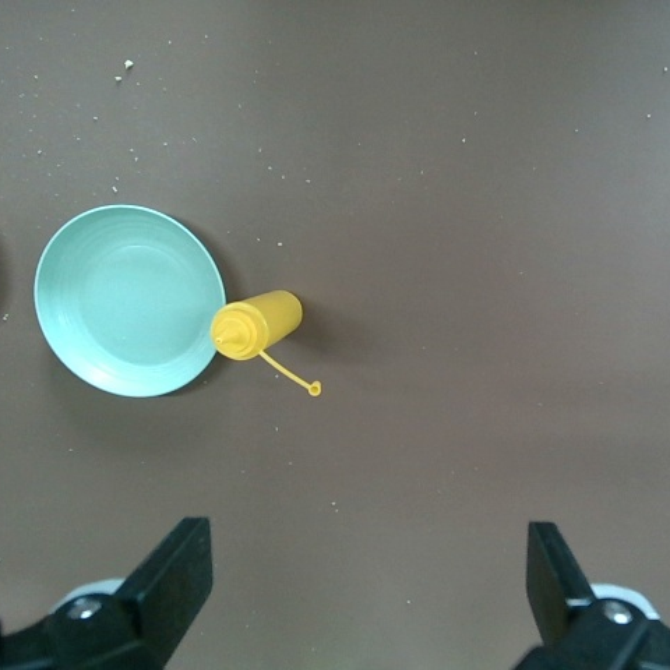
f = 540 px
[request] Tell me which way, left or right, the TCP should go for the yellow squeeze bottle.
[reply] Left.
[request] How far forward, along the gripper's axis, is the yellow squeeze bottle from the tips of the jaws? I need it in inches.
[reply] ~10.9 in.
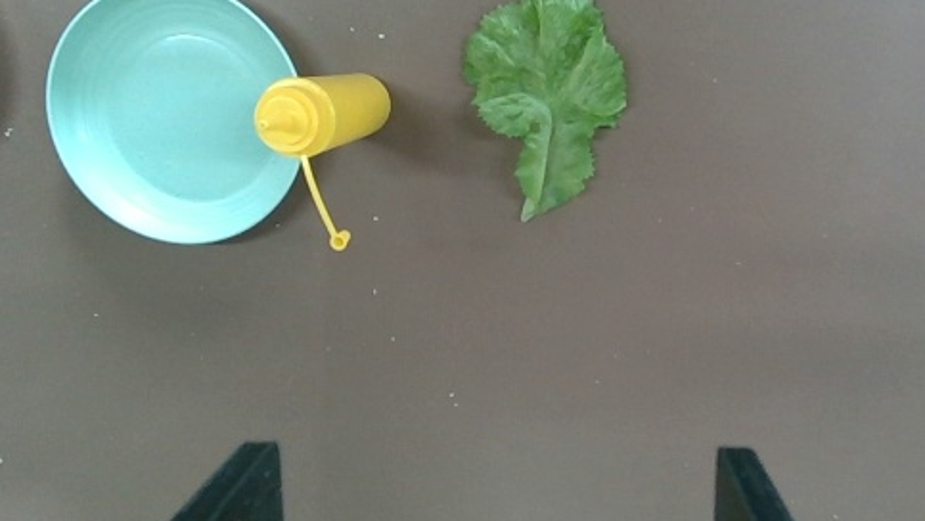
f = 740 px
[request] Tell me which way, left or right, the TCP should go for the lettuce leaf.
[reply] Right.
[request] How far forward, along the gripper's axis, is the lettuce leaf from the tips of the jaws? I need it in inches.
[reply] ~15.8 in.
